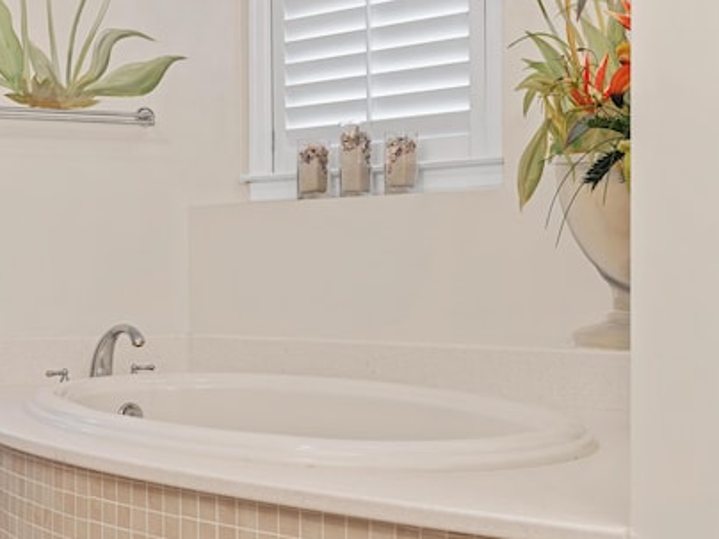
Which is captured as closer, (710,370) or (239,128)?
(710,370)

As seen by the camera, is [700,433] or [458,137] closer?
[700,433]

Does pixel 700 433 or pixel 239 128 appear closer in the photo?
pixel 700 433

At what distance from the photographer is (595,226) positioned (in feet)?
8.01

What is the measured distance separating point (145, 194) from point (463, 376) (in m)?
1.26

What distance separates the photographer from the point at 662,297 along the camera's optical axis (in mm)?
1395

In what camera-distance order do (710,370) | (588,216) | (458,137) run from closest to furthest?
(710,370), (588,216), (458,137)

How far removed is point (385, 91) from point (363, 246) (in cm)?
50

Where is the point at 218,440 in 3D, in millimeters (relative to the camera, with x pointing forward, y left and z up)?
(2027, 259, -312)

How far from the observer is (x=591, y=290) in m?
2.73

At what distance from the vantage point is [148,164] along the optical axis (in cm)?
358

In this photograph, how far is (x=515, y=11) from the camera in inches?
114

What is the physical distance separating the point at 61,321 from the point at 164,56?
3.00 feet

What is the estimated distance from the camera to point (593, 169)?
2.41m

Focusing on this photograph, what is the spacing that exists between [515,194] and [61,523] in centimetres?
138

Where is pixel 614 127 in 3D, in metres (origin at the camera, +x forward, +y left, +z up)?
(2.36, -0.54, 0.30)

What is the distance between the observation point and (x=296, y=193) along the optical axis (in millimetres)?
3539

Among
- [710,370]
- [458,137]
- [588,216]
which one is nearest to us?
[710,370]

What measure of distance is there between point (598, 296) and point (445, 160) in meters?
0.69

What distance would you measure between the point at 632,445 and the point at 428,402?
1.26m

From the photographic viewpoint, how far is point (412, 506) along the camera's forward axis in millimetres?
1605

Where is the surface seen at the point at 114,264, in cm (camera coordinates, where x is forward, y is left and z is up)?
(353, 78, 2)

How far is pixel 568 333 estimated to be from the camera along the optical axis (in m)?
2.76
